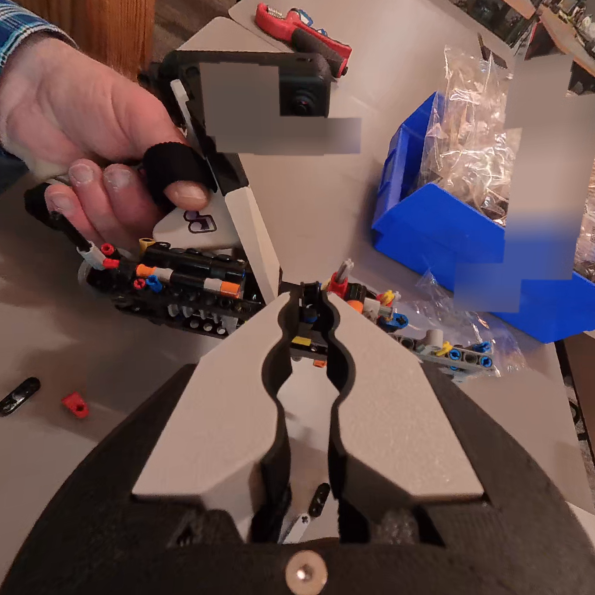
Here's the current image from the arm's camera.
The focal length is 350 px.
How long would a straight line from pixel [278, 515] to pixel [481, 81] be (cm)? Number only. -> 46
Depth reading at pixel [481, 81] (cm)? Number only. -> 39
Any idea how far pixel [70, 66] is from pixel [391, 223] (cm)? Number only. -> 28
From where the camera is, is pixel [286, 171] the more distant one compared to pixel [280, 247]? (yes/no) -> yes
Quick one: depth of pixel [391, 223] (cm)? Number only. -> 37
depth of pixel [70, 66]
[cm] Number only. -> 21
